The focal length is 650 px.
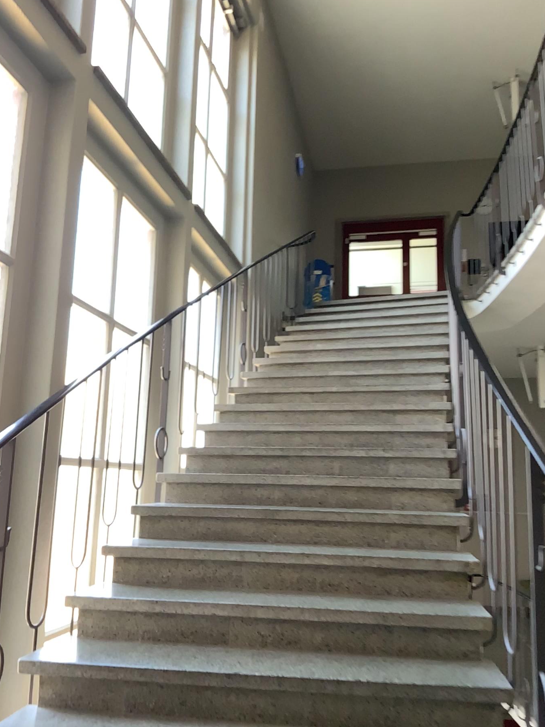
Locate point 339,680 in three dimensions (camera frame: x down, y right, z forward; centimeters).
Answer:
(101, 21, 208)

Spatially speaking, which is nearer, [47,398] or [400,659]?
[400,659]

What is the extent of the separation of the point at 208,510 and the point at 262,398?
148 centimetres

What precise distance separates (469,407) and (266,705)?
5.74ft

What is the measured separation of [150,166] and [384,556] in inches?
109

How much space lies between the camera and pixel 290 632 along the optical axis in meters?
2.40

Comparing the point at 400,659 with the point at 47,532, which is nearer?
the point at 400,659

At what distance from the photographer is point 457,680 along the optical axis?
6.91 ft

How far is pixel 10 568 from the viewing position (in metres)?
2.48

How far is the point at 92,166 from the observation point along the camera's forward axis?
148 inches

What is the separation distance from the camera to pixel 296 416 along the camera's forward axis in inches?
172

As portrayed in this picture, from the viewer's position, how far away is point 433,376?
4.71 metres

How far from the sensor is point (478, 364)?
327 cm

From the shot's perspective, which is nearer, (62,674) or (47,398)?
(62,674)

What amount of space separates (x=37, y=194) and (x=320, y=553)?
207 cm

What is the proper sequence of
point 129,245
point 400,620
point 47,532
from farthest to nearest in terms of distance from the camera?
point 129,245
point 47,532
point 400,620

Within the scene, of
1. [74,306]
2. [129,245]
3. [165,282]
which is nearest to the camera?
[74,306]

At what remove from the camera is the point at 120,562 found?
2876mm

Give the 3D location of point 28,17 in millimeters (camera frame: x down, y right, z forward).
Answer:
(-1486, -1047, 2798)

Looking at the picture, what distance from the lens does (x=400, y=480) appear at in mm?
3504

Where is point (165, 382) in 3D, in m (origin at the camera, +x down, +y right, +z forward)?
(0.10, -0.58, 3.55)

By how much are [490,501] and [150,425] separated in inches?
68.6

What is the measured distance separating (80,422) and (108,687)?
152cm
